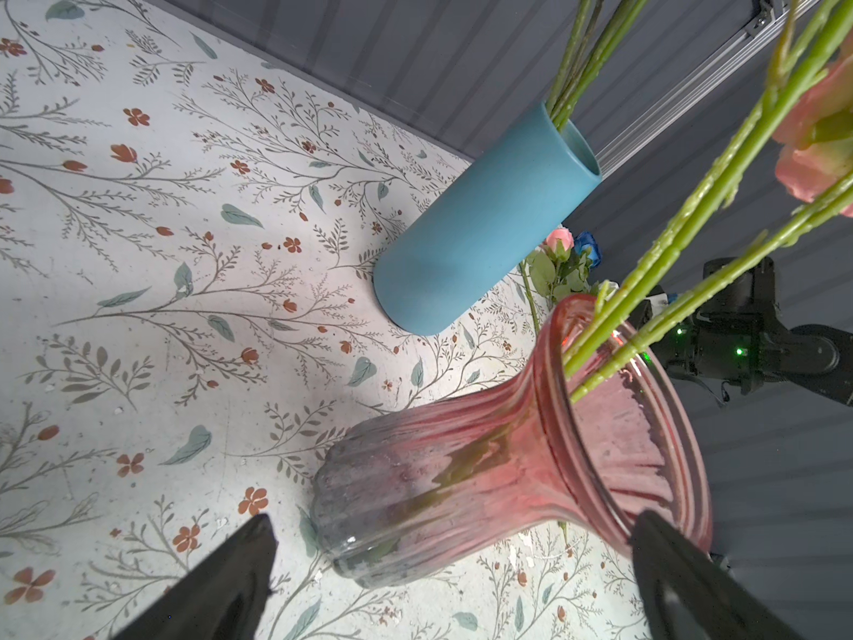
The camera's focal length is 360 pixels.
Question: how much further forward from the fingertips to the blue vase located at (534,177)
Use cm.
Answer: ~20.5 cm

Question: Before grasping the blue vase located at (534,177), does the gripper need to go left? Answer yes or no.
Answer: no

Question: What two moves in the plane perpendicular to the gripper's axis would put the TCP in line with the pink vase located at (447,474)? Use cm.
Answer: left by 0.2 cm, down by 5.2 cm

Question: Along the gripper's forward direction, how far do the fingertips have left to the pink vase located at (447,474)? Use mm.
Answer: ~64 mm

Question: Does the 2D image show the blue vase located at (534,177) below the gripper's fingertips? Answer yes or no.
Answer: no

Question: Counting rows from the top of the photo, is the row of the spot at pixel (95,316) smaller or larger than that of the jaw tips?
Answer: smaller

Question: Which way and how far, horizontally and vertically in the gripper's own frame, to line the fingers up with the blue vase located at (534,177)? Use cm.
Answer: right by 5.7 cm, up by 5.9 cm

